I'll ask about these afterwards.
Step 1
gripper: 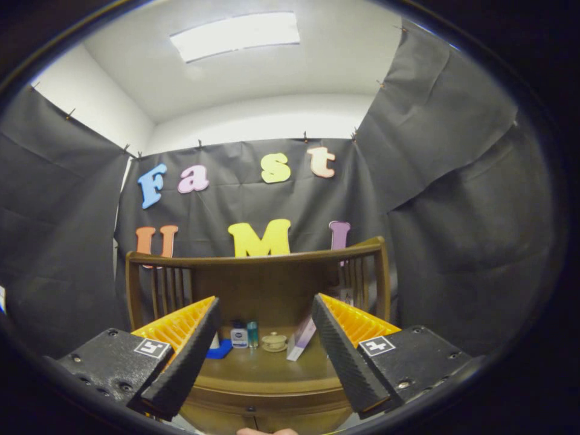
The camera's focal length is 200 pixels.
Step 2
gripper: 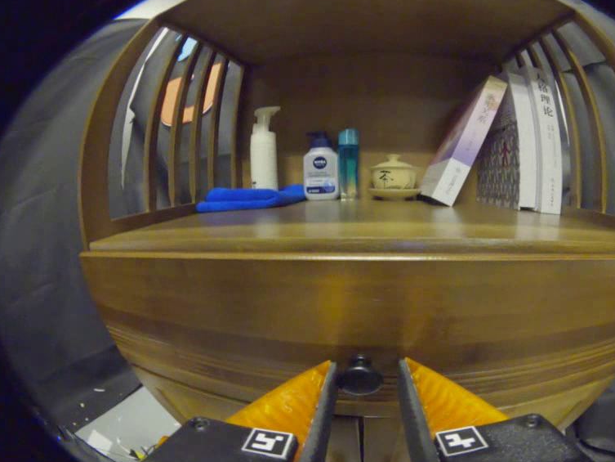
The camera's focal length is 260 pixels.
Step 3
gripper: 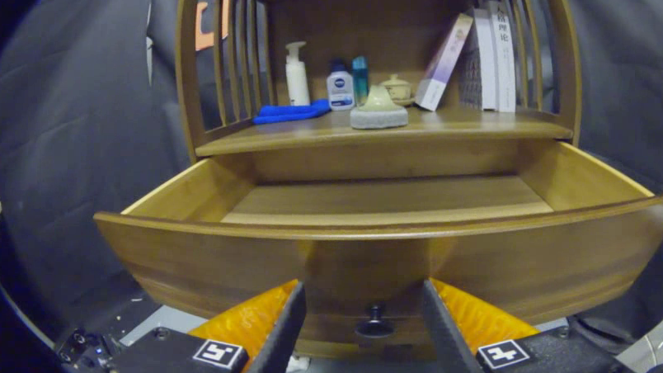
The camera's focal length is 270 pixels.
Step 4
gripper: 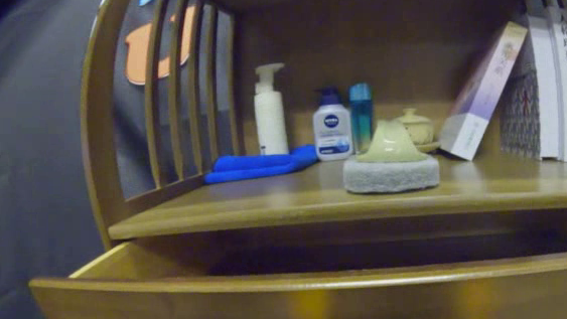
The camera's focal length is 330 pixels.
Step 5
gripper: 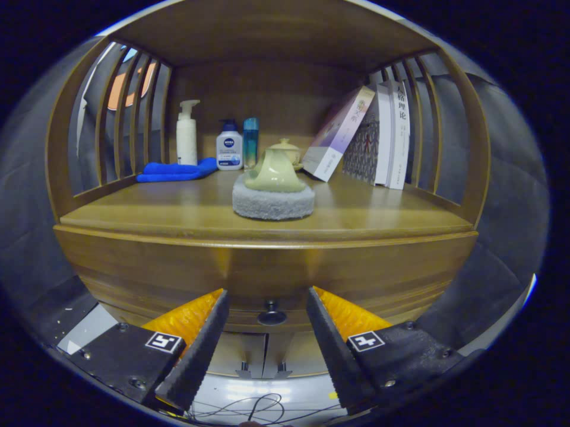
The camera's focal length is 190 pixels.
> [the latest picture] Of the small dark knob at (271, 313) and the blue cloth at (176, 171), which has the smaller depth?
the small dark knob
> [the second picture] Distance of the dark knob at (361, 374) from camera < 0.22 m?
yes
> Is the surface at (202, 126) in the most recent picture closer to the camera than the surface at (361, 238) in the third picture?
no
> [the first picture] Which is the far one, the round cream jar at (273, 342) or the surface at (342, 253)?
the round cream jar at (273, 342)
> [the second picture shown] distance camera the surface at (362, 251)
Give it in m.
0.120 m
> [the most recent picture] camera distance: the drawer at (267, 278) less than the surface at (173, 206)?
yes
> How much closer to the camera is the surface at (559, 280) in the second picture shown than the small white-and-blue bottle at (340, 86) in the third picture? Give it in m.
0.483 m
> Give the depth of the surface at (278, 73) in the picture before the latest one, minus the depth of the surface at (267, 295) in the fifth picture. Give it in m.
0.397 m
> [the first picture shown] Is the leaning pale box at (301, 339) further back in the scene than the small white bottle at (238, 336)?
no
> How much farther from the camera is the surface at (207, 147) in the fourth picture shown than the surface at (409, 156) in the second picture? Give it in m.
0.073 m
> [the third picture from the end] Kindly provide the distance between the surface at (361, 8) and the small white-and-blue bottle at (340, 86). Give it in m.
0.241 m
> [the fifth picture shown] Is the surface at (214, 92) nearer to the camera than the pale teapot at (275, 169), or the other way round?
the pale teapot at (275, 169)
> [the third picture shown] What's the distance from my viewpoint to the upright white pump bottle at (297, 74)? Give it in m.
0.536 m
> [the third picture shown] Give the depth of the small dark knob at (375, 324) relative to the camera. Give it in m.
0.136 m
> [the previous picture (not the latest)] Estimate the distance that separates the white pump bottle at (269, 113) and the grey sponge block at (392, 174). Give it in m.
0.330 m
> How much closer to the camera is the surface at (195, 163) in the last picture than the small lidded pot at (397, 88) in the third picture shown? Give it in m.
0.143 m
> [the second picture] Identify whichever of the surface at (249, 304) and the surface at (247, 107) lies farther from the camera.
the surface at (247, 107)
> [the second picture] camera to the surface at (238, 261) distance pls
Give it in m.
0.132 m
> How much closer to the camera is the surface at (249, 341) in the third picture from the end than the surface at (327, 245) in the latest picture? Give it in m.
0.048 m
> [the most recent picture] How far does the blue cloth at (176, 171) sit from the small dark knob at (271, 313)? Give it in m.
0.306 m
